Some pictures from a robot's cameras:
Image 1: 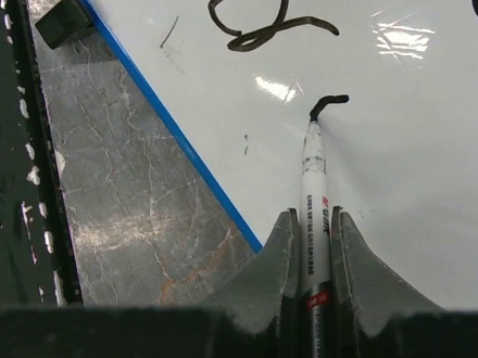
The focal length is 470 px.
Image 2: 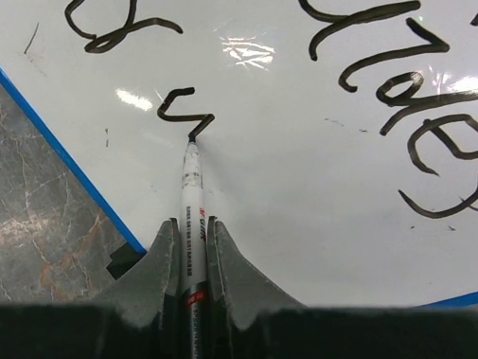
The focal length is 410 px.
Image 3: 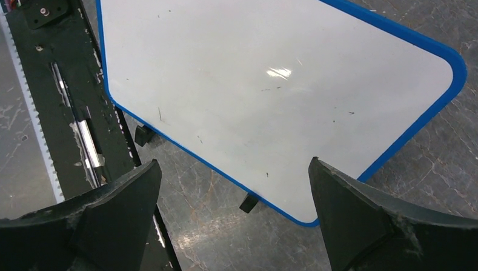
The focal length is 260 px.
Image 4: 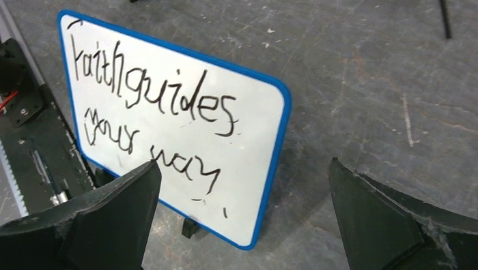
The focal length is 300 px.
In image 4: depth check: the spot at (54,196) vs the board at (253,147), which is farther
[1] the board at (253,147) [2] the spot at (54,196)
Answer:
2
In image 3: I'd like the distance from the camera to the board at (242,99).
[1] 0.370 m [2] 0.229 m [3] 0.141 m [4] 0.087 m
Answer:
2
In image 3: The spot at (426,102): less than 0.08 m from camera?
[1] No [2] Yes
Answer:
1
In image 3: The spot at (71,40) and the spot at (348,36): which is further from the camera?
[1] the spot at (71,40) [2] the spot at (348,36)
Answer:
1
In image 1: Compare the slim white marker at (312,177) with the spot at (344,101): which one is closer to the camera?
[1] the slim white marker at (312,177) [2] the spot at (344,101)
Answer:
1
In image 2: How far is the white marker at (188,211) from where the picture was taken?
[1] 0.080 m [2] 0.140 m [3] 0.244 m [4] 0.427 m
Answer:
2
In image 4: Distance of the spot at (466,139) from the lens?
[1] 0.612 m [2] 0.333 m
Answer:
2
